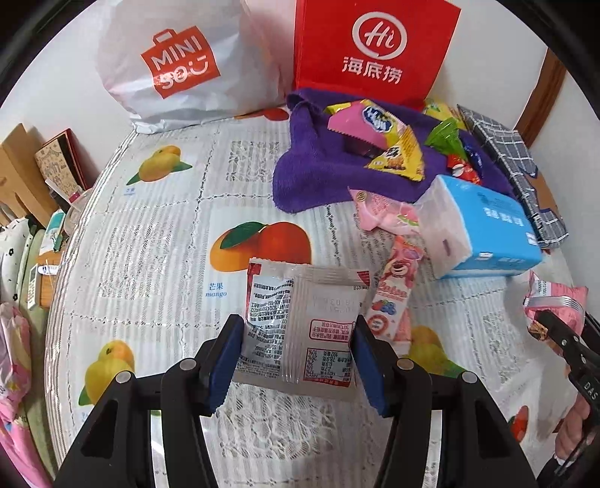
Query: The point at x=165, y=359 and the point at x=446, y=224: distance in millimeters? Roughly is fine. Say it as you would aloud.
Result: two hundred forty-nine millimetres
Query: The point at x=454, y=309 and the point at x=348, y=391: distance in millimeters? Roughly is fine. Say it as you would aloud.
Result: one hundred thirty-eight millimetres
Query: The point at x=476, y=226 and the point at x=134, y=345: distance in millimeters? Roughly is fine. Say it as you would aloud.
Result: two hundred eighty-seven millimetres
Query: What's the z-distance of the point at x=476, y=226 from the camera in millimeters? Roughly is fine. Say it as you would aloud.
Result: one hundred forty-five millimetres
